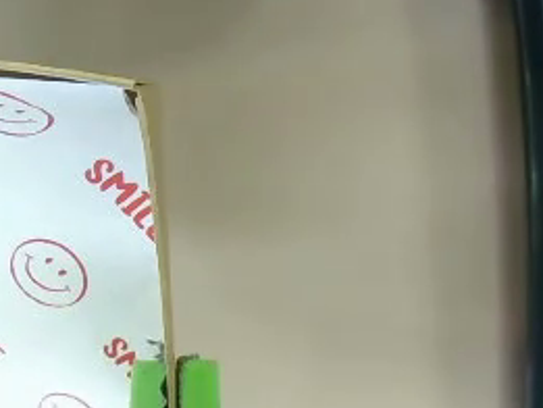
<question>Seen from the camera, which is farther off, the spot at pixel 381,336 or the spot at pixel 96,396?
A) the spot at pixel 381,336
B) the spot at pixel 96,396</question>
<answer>A) the spot at pixel 381,336</answer>
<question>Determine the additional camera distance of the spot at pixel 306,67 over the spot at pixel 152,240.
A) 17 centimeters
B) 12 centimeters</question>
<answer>A) 17 centimeters</answer>
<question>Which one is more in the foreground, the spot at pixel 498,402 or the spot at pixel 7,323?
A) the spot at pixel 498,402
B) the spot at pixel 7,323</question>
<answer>B) the spot at pixel 7,323</answer>
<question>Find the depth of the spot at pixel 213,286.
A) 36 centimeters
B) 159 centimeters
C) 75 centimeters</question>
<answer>A) 36 centimeters</answer>
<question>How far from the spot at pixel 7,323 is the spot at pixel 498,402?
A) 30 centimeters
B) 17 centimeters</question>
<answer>A) 30 centimeters</answer>
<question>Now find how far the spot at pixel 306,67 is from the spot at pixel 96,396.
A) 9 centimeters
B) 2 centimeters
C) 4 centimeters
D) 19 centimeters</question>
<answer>D) 19 centimeters</answer>
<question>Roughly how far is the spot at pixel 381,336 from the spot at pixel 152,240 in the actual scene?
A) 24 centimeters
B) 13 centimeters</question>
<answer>A) 24 centimeters</answer>
